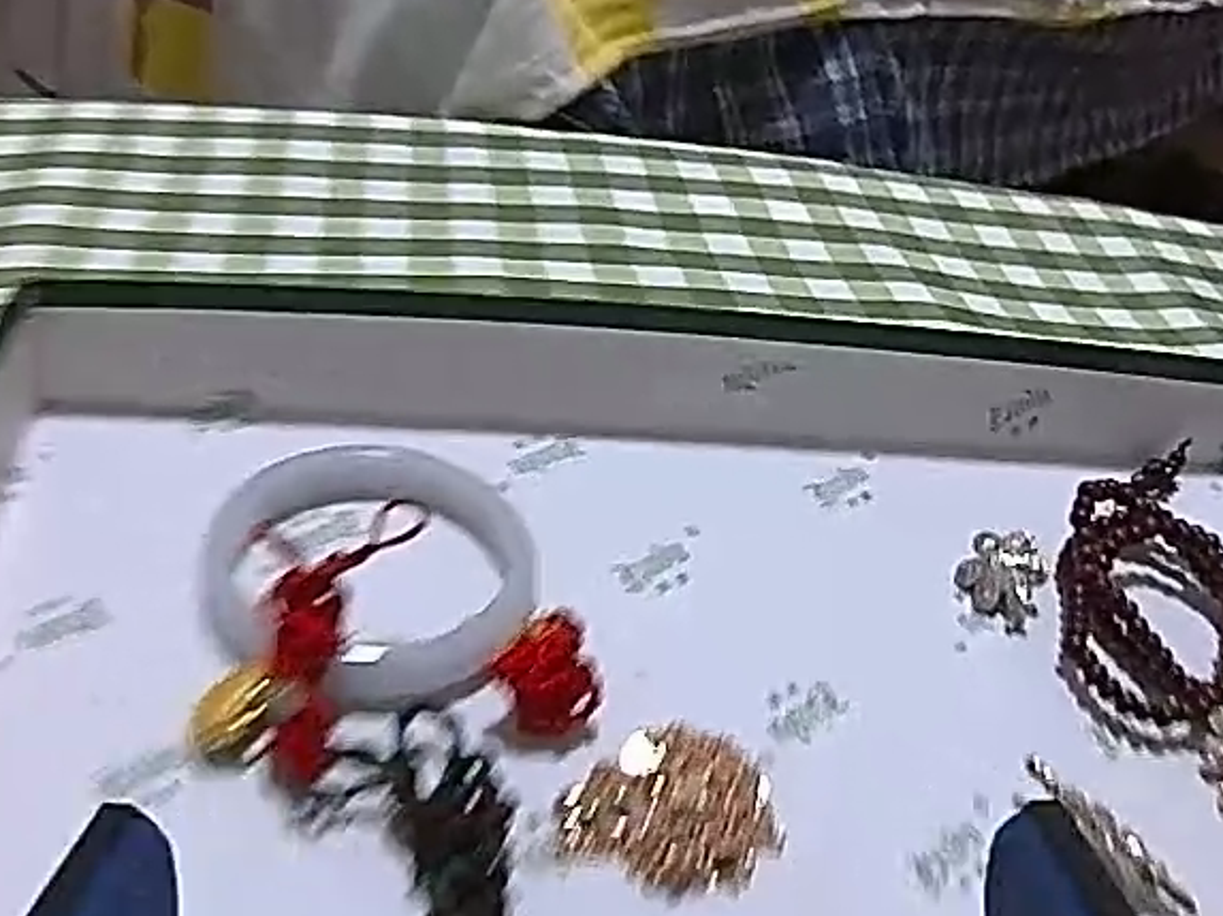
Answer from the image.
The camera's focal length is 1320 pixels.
Give the 3D distance separating the gold brooch at <673, 810> and the tray at <756, 511>.
~9.1 cm
Judging by the image, how wide do you think the gold brooch at <673, 810> is?
It measures about 3.8 cm.
Please tell me the depth of the gold brooch at <673, 810> as seen from the camera.
About 23.7 cm.
